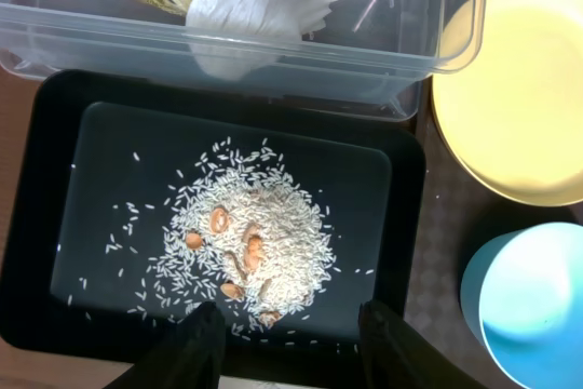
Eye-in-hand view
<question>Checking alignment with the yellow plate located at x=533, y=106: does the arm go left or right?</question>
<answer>right</answer>
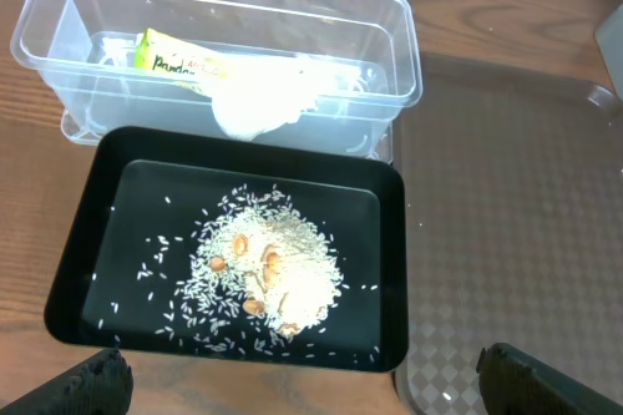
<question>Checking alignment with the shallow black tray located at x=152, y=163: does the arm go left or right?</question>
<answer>left</answer>
